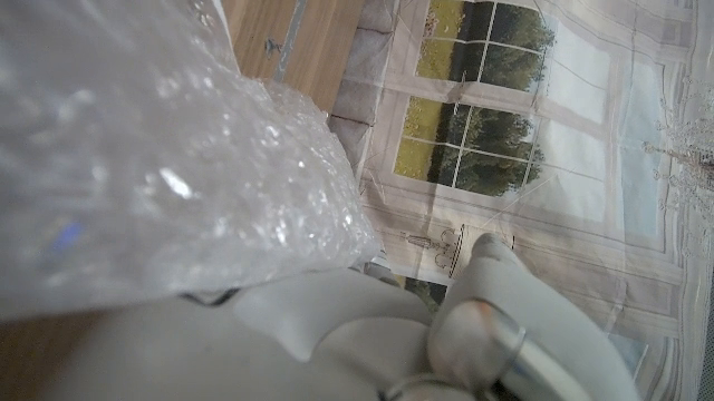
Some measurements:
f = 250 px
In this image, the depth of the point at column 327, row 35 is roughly 34.6 centimeters.
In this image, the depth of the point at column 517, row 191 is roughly 48.4 centimeters.
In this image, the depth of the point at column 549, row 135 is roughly 46.9 centimeters.
